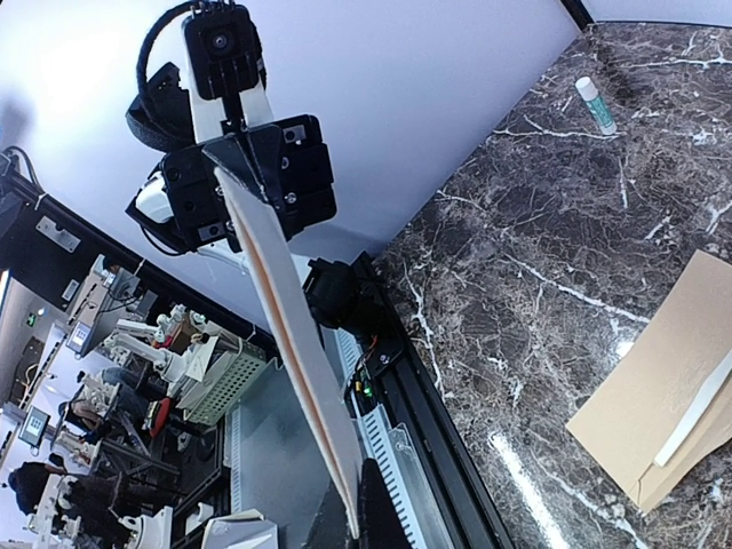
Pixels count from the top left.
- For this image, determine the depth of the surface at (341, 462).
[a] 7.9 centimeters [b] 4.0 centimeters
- a
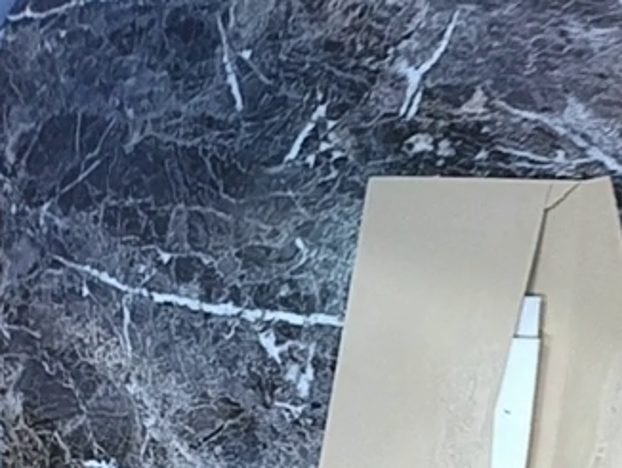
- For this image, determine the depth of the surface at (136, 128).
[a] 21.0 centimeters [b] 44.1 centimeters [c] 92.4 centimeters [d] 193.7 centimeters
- b
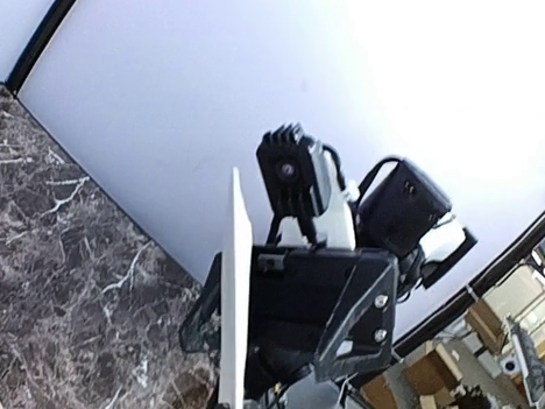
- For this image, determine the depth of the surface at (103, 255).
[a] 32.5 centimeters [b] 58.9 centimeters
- b
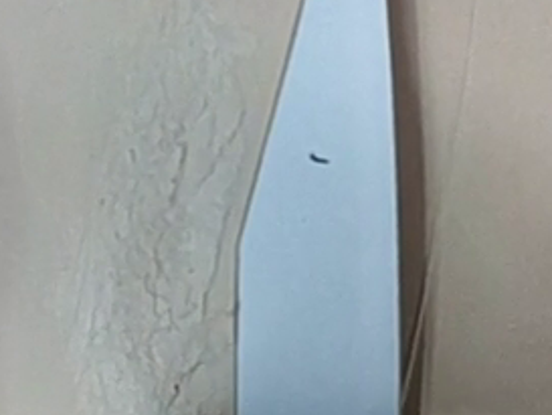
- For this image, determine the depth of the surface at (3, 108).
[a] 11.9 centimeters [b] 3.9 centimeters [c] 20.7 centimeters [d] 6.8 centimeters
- a
